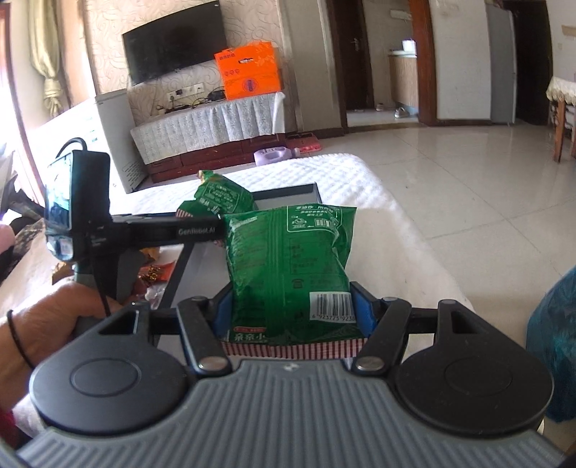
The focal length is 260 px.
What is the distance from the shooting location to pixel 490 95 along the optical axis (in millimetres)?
2159

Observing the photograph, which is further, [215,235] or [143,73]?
[143,73]

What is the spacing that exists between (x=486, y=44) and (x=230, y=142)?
292.0 cm

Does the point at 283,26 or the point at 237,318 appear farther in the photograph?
the point at 283,26

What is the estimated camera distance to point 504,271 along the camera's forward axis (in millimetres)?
761

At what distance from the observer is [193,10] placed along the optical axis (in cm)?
156.5

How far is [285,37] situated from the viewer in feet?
6.015

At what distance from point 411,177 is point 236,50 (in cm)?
142.0

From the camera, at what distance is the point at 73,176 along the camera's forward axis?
0.139m

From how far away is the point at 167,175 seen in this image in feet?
6.563

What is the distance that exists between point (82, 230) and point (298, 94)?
88.67 inches

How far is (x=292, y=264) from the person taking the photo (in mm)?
129

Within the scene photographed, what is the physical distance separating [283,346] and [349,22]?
383.2 cm

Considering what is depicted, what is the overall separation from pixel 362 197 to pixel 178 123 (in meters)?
1.796

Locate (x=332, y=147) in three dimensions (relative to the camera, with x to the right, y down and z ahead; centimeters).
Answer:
(32.4, -59.4, 210.4)

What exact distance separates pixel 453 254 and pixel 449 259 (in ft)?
0.129

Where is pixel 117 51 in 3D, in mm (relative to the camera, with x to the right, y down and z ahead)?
(-1617, -1562, 1686)

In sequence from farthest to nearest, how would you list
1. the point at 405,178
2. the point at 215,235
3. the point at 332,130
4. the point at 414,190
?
the point at 332,130 > the point at 405,178 > the point at 414,190 > the point at 215,235

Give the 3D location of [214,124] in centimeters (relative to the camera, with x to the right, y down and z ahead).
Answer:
(-57.8, -70.3, 180.6)

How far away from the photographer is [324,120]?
226.5 centimetres

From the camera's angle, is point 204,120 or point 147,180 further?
point 147,180

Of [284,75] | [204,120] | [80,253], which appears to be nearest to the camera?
[80,253]

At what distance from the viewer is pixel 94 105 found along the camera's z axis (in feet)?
4.543
